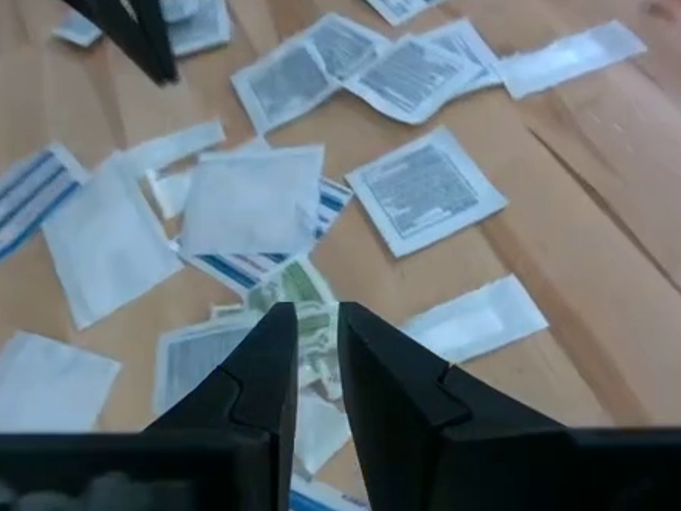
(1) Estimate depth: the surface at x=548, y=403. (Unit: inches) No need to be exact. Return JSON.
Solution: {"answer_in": 7}
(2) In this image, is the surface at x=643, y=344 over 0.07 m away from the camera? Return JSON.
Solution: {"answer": true}
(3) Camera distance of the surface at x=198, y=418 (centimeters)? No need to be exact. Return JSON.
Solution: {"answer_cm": 6}
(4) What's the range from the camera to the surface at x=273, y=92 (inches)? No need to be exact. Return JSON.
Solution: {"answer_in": 10}
